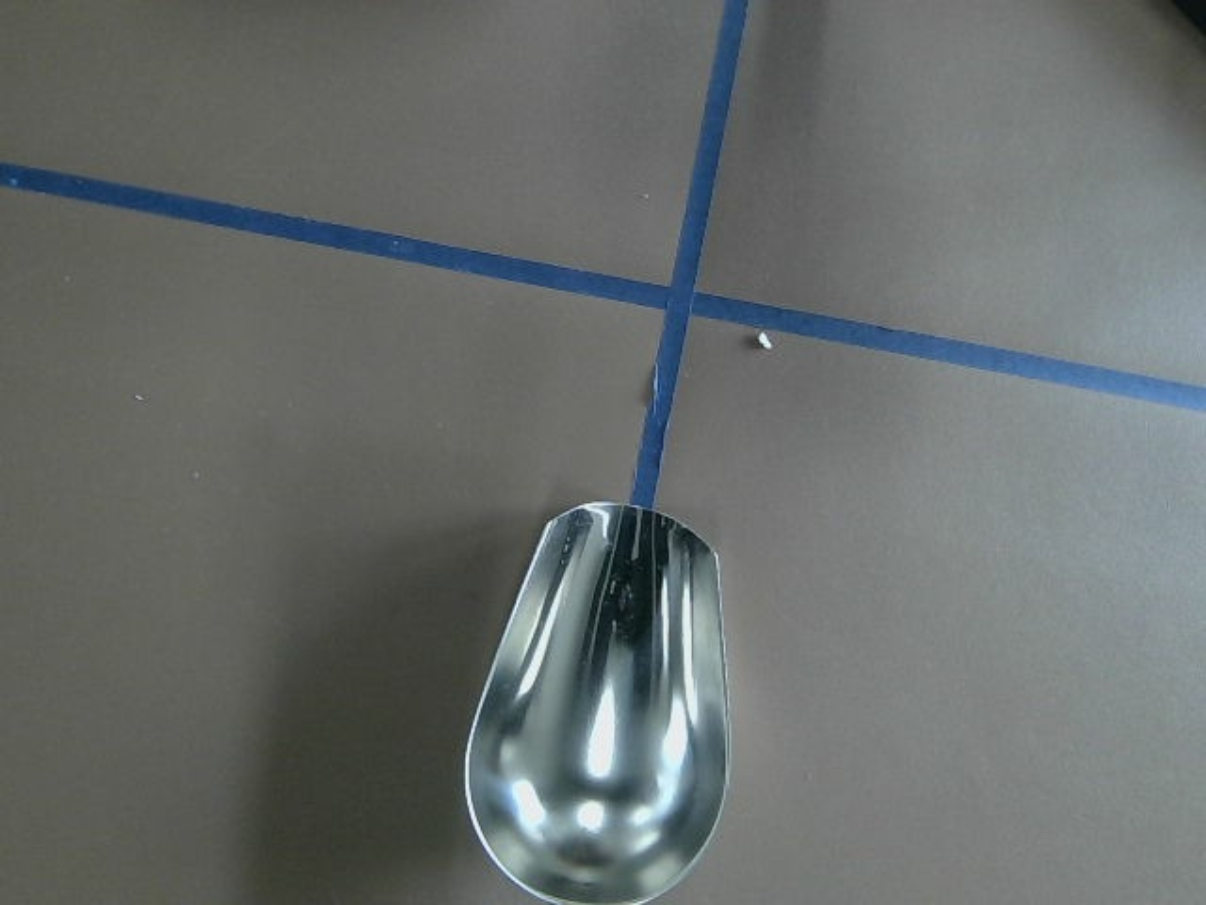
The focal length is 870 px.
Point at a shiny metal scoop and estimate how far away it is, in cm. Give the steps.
Location: (596, 758)
Edges: (481, 703), (726, 703)
Span in pixels = 726 − 481 = 245 px
Actual span ≈ 9.6 cm
Distance = focal length × actual span / span in pixels = 870 × 9.6 / 245 = 34.1 cm
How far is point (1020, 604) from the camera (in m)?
0.37
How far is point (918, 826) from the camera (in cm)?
36.1
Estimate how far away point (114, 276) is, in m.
0.37
